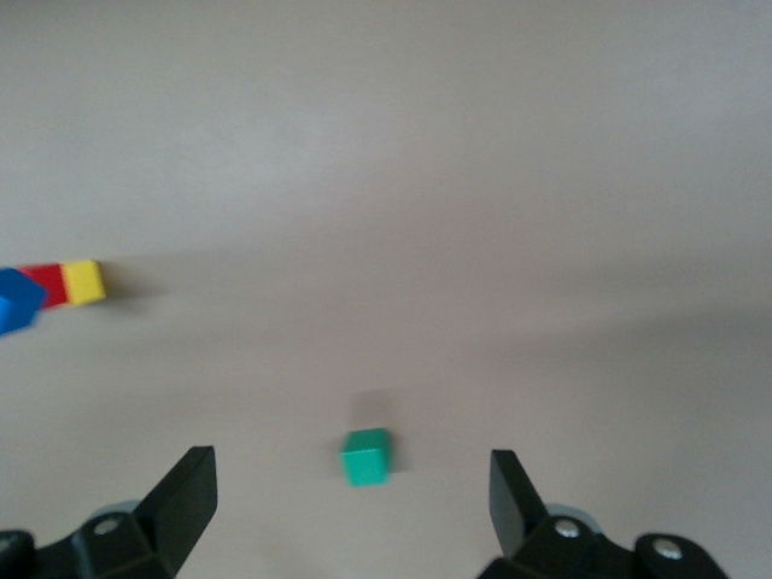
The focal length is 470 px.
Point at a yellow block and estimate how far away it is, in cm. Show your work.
Pixel: (85, 284)
Edge pixels: (80, 262), (87, 302)
Size in the image = √((87 − 80)² + (302 − 262)²) = 41 px
Physical size ≈ 5.0 cm
Distance = focal length × physical size ÷ size in the image = 470 × 5.0 ÷ 41 = 57.3 cm
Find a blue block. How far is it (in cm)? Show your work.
Pixel: (22, 296)
Edge pixels: (22, 274), (22, 327)
Size in the image = 327 − 274 = 53 px
Physical size ≈ 5.7 cm
Distance = focal length × physical size ÷ size in the image = 470 × 5.7 ÷ 53 = 50.5 cm
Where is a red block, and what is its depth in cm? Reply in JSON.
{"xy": [46, 276], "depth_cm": 52.4}
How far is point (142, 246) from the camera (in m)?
0.58
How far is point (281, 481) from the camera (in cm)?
63.0
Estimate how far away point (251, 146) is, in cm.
53.7
